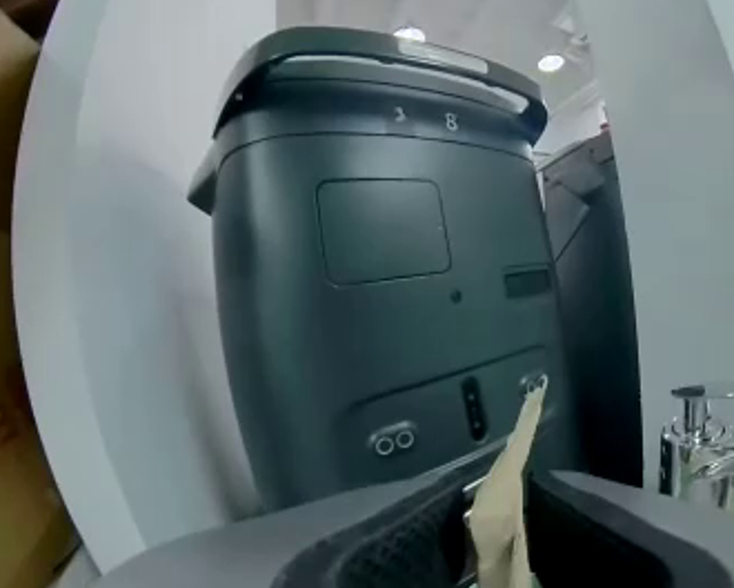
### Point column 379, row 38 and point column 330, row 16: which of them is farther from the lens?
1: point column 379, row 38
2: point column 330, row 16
2

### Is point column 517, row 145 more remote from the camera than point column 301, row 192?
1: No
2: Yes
2

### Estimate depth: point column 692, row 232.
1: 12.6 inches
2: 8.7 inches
1

